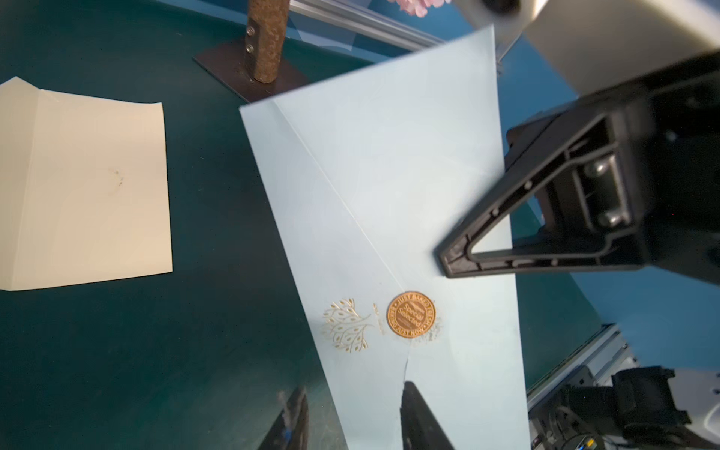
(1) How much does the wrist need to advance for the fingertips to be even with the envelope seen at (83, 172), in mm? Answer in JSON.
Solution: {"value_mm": 198}
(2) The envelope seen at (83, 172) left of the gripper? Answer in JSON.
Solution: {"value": true}
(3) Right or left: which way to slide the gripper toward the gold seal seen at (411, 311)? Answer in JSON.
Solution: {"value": "right"}
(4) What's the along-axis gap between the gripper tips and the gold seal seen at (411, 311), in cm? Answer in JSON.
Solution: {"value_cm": 4.0}
